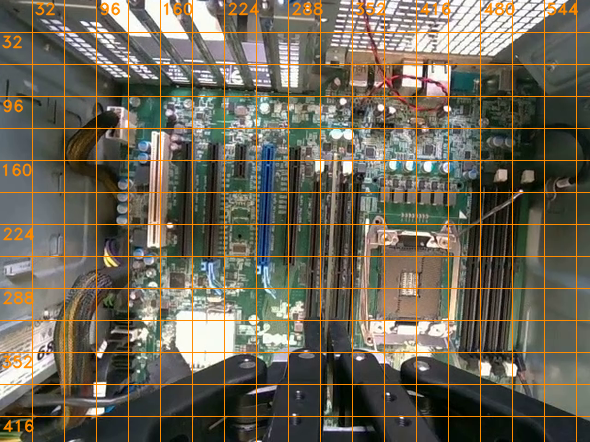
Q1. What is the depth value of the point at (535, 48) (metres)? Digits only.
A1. 0.22

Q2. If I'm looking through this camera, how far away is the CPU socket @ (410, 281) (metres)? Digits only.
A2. 0.28

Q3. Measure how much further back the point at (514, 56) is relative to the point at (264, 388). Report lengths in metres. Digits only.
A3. 0.14

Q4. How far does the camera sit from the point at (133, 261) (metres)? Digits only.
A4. 0.27

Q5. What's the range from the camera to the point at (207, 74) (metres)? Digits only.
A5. 0.25

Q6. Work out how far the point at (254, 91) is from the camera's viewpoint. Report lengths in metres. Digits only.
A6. 0.28

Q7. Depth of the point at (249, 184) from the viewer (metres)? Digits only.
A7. 0.28

